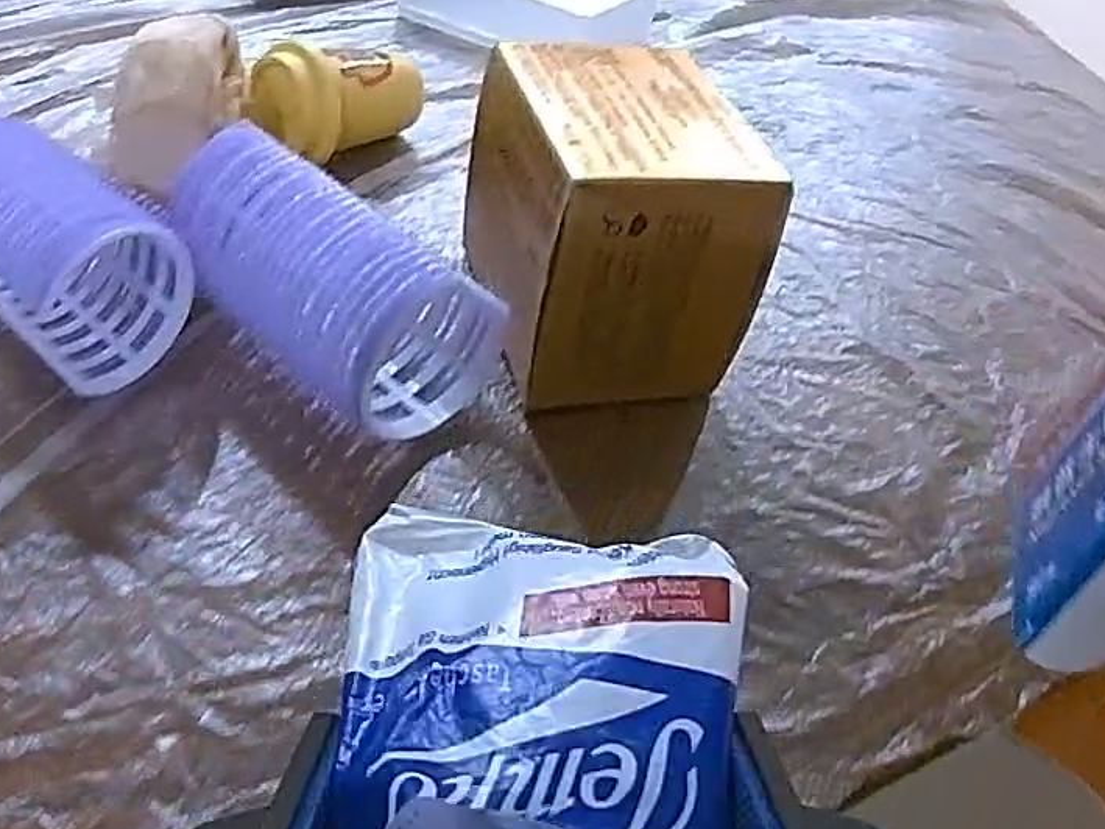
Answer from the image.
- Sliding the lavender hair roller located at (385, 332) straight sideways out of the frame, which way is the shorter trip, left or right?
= left
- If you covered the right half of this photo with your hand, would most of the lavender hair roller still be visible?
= yes
